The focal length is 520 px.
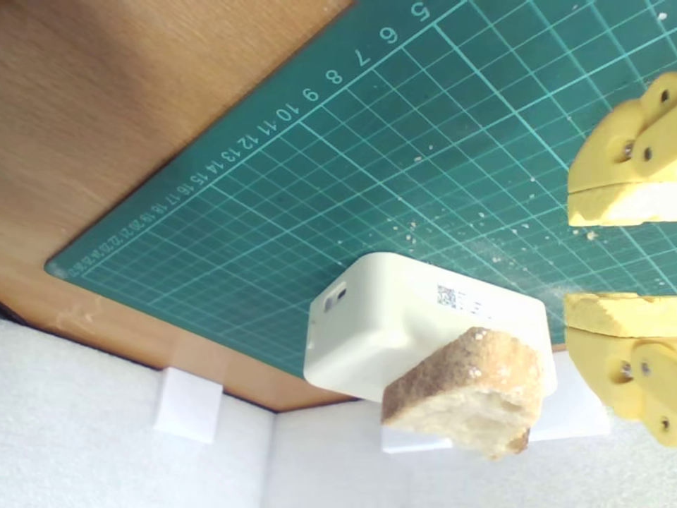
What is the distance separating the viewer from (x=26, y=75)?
0.24 metres

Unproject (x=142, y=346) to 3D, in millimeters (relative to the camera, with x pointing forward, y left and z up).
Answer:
(512, 196, -93)

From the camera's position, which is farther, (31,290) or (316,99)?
(31,290)

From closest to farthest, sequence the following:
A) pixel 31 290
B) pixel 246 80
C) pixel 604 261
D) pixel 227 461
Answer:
pixel 246 80, pixel 604 261, pixel 31 290, pixel 227 461

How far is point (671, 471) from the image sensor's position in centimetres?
37.8

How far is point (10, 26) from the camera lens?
0.22m

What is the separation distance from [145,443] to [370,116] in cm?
42.7

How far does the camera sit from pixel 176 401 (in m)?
0.55

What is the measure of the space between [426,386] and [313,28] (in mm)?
201

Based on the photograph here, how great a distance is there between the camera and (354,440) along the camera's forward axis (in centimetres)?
55.0

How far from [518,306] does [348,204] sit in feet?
0.46

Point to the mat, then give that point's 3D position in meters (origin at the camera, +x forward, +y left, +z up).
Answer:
[341, 177], at (0.279, -0.002, 0.040)

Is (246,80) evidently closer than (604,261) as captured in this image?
Yes

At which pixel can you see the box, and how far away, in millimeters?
(403, 318), 315 millimeters

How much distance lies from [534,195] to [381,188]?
0.08 m

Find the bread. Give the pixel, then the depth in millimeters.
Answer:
[467,392], 287 millimeters

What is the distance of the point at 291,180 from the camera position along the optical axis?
28.4 centimetres

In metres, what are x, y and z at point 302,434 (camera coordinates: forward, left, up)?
(0.595, 0.041, -0.206)

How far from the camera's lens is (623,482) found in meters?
0.39

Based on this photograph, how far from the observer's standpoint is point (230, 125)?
253 mm
